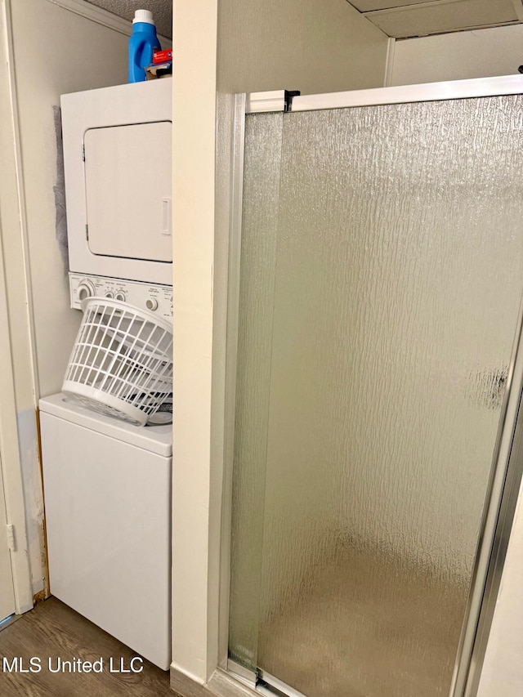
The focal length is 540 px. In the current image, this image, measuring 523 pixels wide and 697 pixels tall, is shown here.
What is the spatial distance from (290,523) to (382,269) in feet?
2.49

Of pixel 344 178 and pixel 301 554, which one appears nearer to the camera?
pixel 344 178

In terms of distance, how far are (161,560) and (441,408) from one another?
100cm

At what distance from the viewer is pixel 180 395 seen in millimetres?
1502

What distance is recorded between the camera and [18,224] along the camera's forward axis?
175 centimetres

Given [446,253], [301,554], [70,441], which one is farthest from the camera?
[70,441]

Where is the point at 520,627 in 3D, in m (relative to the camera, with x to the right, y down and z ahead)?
(0.54, 0.58, 1.12)

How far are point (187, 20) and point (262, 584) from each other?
151 cm

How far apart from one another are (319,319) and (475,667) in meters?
0.89

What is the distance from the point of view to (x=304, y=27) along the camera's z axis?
59.9 inches

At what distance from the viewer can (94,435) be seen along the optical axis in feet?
5.65

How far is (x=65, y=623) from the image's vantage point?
1985 mm

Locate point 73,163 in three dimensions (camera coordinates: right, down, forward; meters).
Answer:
(-0.63, -0.62, 1.80)

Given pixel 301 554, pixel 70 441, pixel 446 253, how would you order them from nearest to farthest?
pixel 446 253 → pixel 301 554 → pixel 70 441

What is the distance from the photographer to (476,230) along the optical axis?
3.62ft

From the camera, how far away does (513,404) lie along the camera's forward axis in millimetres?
1106

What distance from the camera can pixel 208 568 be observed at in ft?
5.13

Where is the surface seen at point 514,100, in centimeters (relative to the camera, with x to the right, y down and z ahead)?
(47, -47, 101)

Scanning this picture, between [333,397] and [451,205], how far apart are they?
53cm

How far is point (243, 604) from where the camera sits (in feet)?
5.40

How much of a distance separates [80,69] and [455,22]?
1265 mm

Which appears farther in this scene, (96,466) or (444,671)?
(96,466)

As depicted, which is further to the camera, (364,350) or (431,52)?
(431,52)
